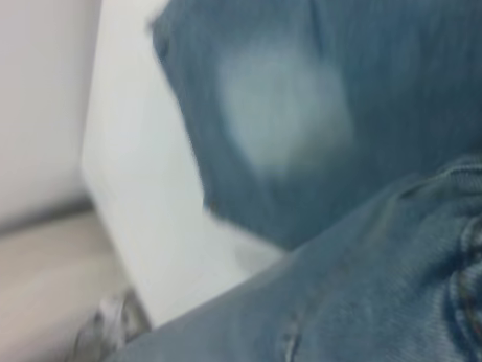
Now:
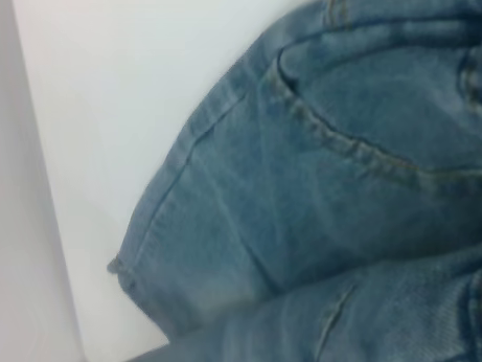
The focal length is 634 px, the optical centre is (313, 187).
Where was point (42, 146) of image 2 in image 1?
out of view
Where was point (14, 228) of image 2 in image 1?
out of view
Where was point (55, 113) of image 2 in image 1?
out of view
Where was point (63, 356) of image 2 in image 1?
[63, 153]
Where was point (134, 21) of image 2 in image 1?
out of view
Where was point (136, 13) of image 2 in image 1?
out of view
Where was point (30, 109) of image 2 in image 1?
out of view
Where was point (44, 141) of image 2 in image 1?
out of view
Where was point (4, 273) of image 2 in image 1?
[37, 33]
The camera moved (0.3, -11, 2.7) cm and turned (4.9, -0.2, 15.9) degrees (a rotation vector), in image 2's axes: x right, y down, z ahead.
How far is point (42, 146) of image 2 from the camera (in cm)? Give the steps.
Match in image 1: out of view, so can't triangulate
Depth ~ 56.8 cm
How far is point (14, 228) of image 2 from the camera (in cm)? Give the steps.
Match in image 1: out of view, so can't triangulate
Depth ~ 63.3 cm
